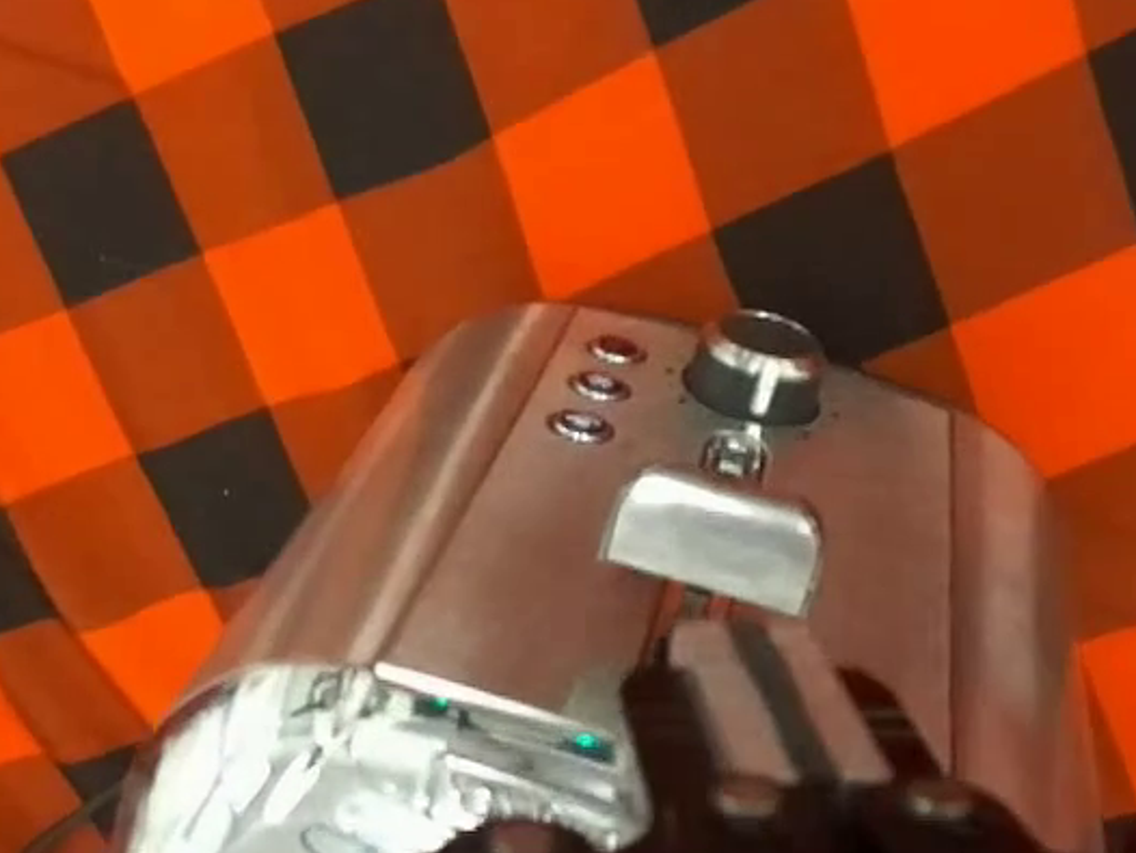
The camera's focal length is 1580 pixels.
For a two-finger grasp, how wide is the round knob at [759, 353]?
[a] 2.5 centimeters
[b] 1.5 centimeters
a
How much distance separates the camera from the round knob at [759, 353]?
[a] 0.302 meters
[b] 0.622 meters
a
